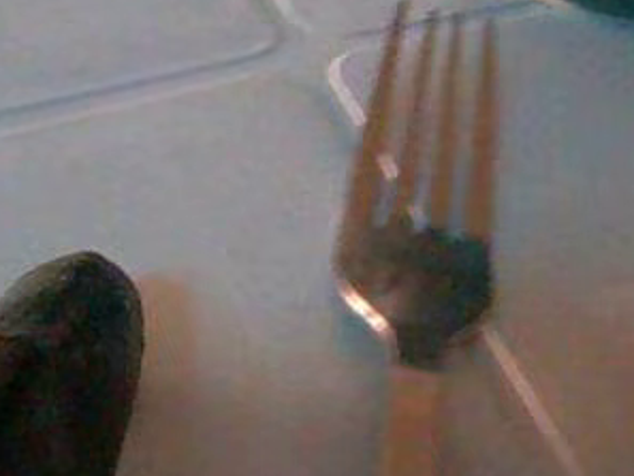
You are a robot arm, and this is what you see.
For this image, determine the depth of point column 227, row 203. Answer in cm.

12.8 cm.

How far away does point column 528, row 342 sit from the point where this was shot? Answer in cm.

11.9 cm.

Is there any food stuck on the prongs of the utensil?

No, none is visible

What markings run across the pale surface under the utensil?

Lines like tile grooves

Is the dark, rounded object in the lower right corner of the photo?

No, the dark, rounded object is in the lower left corner.

